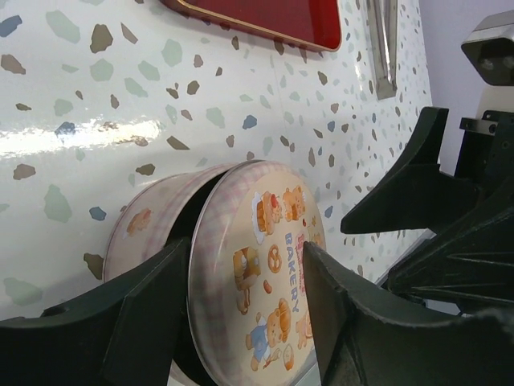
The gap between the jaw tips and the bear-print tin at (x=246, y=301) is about 2.6 centimeters.
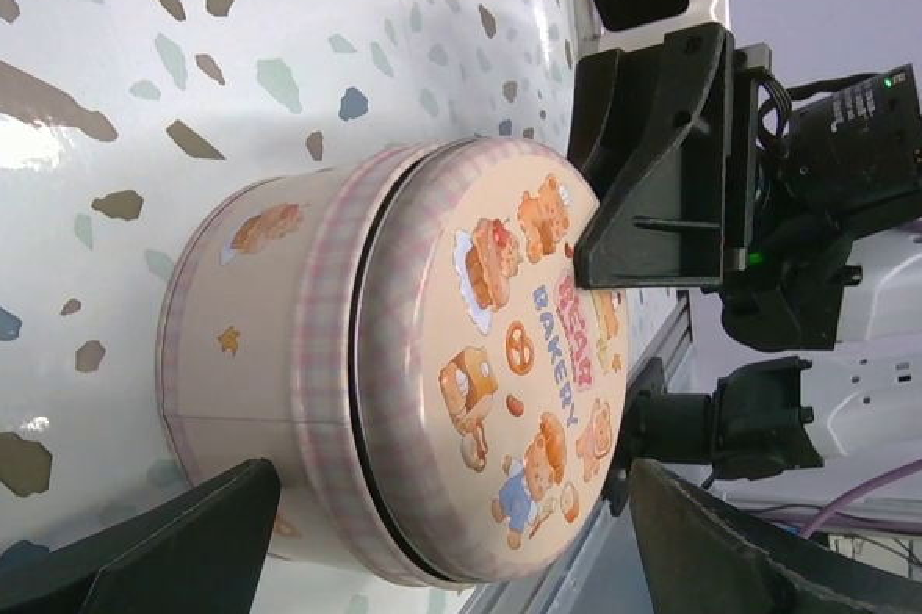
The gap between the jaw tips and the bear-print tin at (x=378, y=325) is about 4.0 centimeters.
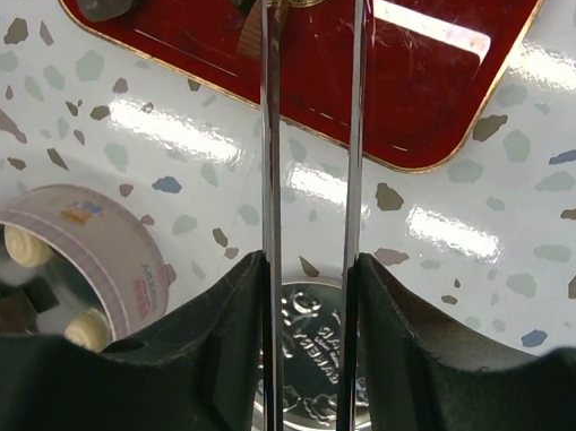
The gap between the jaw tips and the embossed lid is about 15.5 centimeters.
